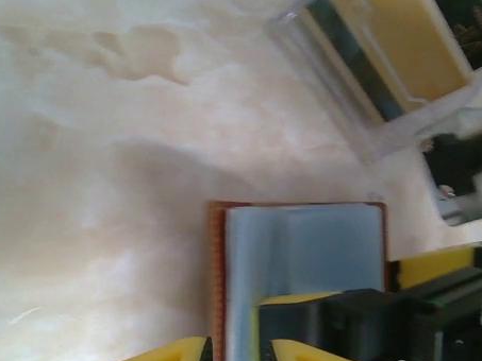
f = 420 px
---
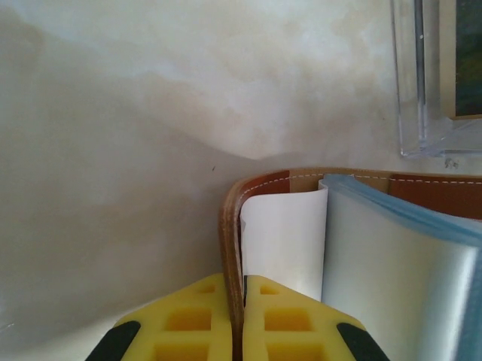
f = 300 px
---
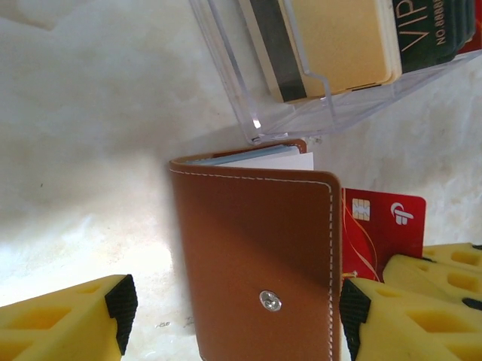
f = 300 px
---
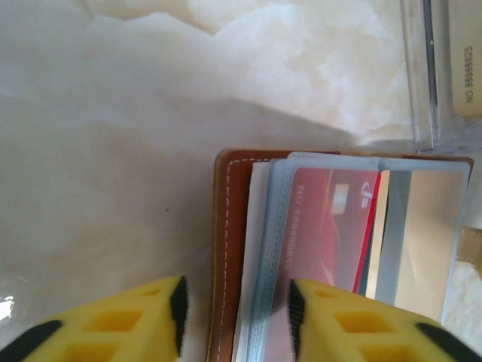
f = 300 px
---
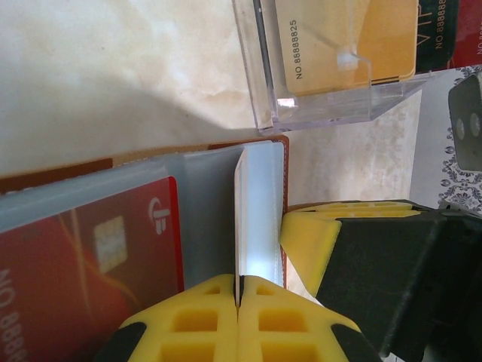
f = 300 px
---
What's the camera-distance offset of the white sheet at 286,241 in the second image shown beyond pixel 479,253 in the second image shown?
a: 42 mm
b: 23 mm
a
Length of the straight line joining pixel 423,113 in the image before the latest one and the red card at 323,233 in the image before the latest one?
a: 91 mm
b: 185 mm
a
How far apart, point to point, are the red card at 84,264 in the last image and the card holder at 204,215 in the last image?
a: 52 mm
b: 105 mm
a
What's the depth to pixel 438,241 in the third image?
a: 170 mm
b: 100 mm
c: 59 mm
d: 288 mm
d
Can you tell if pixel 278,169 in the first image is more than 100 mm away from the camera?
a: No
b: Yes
b
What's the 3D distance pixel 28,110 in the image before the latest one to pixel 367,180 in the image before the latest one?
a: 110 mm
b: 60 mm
a
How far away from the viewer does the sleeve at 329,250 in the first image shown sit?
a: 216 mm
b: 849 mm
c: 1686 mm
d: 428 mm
a
